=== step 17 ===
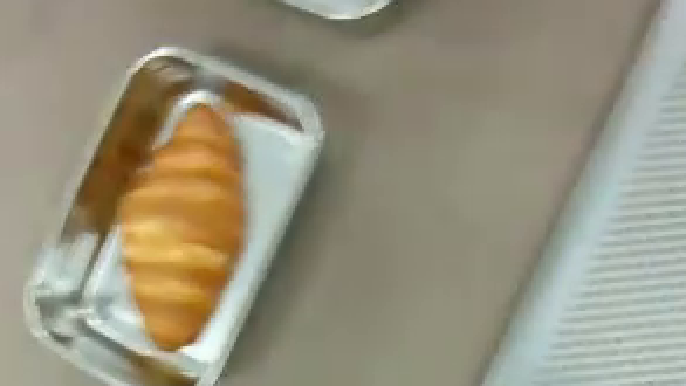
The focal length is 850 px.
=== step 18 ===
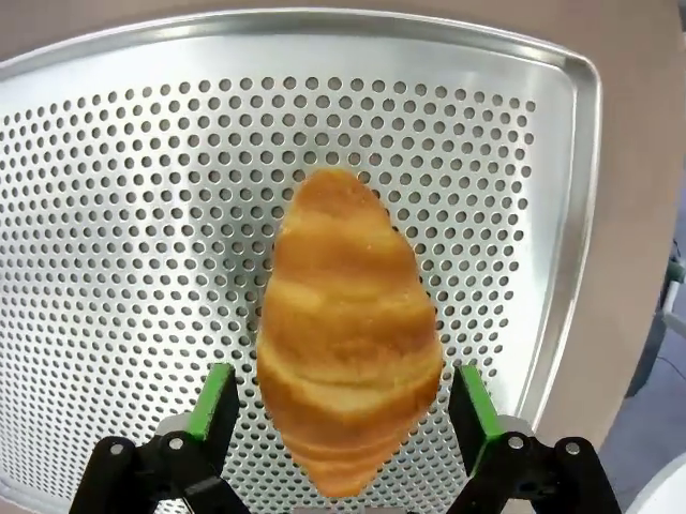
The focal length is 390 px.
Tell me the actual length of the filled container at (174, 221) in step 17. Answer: 19.1 centimetres
